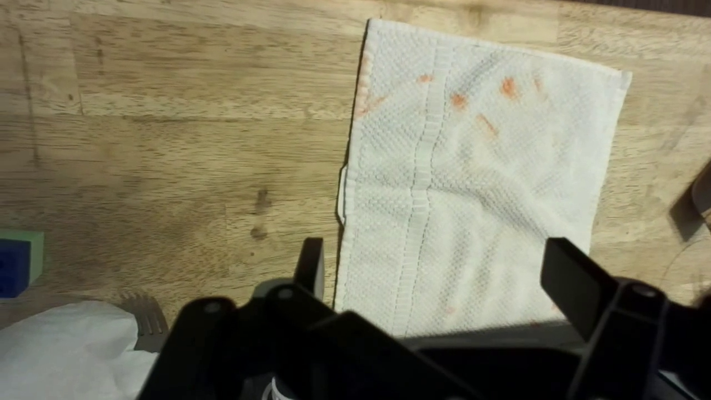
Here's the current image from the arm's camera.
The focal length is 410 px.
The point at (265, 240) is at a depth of 334 mm.
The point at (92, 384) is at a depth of 288 mm.
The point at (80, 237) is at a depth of 295 mm.
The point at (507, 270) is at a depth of 408 mm.
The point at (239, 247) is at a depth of 330 mm.
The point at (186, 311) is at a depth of 106 mm.
